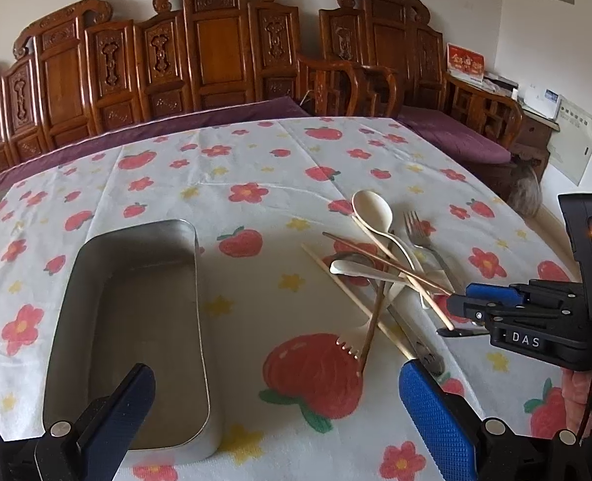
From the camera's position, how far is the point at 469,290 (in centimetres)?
25.2

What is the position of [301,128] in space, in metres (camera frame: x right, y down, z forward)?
(0.015, -0.246, 0.635)

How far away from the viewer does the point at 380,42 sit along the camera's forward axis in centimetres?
121.0

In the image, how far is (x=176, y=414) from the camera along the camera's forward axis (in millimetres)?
184

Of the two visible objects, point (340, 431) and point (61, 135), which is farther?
point (61, 135)

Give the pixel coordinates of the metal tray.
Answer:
(194, 317)

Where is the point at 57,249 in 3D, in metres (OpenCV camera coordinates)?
(-0.326, 0.001, 0.322)

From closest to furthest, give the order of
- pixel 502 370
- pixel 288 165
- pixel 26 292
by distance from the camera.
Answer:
pixel 502 370
pixel 26 292
pixel 288 165

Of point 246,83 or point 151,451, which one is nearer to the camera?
point 151,451

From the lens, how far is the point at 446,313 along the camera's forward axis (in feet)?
0.881

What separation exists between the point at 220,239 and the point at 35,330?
24.2 cm

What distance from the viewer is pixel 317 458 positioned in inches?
6.59

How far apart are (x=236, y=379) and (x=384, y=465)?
0.132 meters

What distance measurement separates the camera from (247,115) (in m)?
1.048

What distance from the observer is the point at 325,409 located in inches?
7.75

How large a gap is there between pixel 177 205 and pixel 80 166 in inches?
13.95

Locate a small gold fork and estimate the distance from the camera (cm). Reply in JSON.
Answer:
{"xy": [351, 349], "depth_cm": 23.8}

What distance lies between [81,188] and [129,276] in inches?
11.91

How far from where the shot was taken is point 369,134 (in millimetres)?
632
